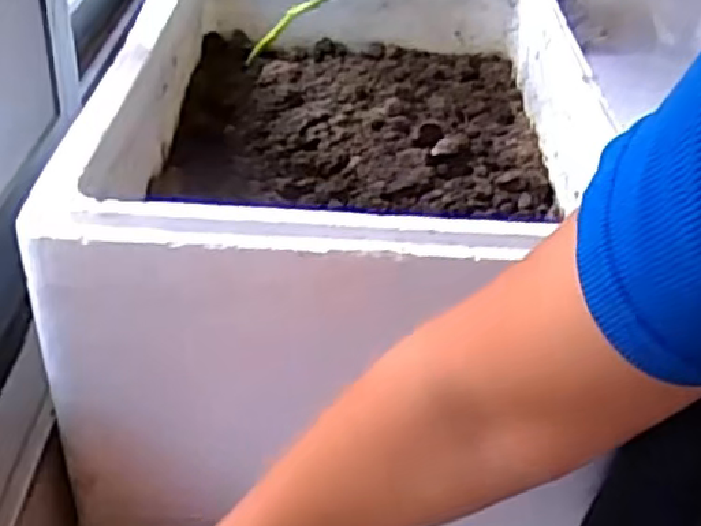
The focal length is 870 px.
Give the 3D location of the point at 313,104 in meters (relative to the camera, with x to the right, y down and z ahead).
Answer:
(-0.031, -0.135, 0.748)

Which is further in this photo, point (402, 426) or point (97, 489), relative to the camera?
point (97, 489)

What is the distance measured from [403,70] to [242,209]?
411mm

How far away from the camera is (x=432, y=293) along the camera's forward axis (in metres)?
0.457

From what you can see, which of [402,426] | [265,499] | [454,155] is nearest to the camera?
[402,426]

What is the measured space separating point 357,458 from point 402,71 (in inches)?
20.40

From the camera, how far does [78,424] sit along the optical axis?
50.7 cm

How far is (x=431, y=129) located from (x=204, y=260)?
1.031 feet

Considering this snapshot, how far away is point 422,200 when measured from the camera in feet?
2.103

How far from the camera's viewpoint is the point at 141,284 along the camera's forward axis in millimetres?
454

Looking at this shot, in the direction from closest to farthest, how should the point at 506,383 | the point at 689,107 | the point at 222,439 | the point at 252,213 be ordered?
the point at 689,107, the point at 506,383, the point at 252,213, the point at 222,439

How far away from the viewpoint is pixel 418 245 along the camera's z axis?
450mm

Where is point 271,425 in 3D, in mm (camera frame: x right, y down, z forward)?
(-44, 91, 495)

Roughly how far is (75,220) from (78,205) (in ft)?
0.034

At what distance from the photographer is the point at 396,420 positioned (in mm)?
353

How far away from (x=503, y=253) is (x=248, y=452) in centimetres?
18.8

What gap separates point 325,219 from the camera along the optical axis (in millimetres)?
452

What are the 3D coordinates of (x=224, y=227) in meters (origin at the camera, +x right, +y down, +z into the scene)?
(-0.063, -0.018, 0.449)

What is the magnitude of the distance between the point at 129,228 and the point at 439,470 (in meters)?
0.200

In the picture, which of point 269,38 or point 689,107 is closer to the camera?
point 689,107

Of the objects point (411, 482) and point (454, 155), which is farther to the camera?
point (454, 155)

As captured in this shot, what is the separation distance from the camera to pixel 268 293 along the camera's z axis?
0.456m

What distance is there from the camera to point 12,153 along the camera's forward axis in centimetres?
74.2
